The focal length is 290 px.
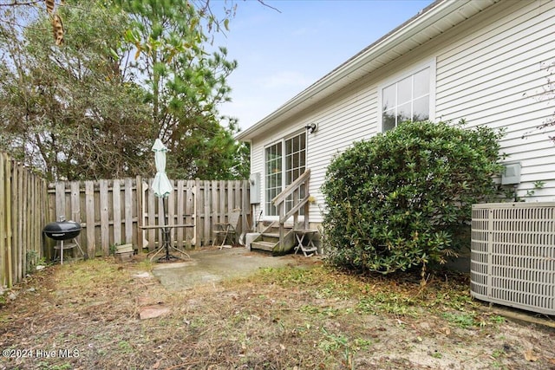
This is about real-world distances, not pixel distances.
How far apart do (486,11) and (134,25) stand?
792cm

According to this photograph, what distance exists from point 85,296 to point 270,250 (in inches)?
129

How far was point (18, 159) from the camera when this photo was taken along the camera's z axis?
7.33 meters

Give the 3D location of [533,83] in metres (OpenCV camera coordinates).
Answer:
(2.71, -1.07, 3.09)

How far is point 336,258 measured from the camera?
13.9ft

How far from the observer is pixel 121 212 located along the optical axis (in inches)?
248

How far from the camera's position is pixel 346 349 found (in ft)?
6.35

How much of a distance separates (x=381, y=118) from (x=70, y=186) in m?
5.99

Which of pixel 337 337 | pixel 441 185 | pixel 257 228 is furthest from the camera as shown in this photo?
pixel 257 228

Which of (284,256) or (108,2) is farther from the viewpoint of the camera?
(108,2)

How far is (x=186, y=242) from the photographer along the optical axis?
7.12 meters

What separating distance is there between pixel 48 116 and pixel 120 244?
169 inches

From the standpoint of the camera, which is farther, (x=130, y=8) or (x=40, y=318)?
(x=130, y=8)

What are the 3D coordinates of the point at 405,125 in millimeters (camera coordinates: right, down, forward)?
(1556, -728, 3555)

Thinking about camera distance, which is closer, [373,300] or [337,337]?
[337,337]

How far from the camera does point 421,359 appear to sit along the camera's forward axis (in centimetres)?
183

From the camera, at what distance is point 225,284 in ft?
11.7

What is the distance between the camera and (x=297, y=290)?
3258 mm

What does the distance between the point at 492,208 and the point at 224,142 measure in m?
8.51

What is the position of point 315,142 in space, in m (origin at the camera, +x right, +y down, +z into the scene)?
(0.84, -0.95, 6.52)

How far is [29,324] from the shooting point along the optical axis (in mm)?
2389

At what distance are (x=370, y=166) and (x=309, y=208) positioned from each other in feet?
9.59

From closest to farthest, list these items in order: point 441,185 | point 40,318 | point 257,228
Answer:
point 40,318 → point 441,185 → point 257,228
